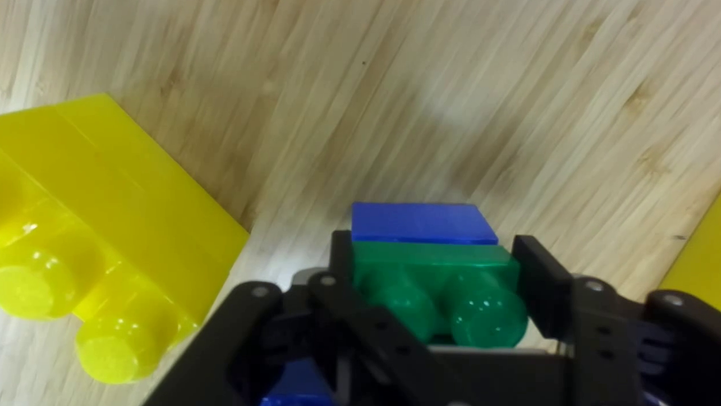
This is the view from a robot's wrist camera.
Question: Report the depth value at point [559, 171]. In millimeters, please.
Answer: 209mm

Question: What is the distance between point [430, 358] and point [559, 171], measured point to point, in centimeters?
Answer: 15.9cm

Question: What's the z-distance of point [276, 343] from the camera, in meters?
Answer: 0.113m

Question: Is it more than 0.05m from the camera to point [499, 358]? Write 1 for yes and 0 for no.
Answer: 1

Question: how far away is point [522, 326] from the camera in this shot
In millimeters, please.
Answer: 140mm

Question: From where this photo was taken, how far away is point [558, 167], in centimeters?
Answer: 20.8cm

